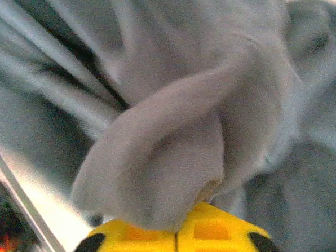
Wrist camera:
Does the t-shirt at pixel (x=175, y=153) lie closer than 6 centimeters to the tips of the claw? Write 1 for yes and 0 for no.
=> 1
